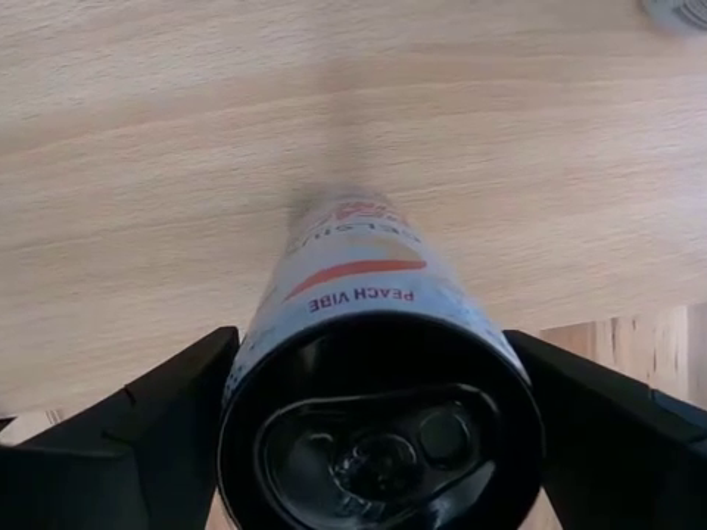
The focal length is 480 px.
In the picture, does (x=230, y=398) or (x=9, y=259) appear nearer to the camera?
(x=230, y=398)

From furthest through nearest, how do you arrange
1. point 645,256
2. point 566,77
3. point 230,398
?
point 645,256 > point 566,77 > point 230,398

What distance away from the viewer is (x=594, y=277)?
0.235m

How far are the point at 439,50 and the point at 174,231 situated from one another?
5.61 inches

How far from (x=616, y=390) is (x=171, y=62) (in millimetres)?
201

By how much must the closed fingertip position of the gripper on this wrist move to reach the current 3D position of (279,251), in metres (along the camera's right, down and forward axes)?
(-0.042, -0.025, 0.114)

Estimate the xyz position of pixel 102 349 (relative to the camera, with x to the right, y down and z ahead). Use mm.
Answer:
(-125, 42, 232)

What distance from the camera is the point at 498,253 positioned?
0.229 meters

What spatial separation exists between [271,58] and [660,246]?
0.201 metres

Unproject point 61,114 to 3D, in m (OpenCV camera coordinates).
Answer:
(-0.128, -0.066, 0.203)

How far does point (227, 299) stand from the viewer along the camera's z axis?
228 millimetres

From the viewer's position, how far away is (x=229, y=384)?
0.078 m

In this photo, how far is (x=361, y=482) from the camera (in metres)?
0.073

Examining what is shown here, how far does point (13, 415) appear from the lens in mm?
239

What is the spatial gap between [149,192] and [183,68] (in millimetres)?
56

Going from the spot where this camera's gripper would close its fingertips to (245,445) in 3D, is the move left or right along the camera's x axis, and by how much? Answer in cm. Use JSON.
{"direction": "left", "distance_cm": 2.3}

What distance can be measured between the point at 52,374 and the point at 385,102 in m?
0.210

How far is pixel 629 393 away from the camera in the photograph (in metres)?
0.075

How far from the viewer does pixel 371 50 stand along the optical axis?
0.202m

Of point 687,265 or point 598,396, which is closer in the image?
point 598,396

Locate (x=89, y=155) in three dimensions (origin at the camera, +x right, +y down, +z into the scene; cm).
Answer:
(-11.8, -4.9, 20.8)

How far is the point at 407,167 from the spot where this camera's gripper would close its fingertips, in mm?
125

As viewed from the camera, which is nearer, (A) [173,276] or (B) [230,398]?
(B) [230,398]

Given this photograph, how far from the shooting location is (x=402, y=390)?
0.072 m

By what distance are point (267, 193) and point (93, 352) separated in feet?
0.391

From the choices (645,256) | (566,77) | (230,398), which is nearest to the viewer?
(230,398)

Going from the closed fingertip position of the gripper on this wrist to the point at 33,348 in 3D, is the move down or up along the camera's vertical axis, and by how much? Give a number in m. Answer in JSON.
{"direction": "down", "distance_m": 0.023}
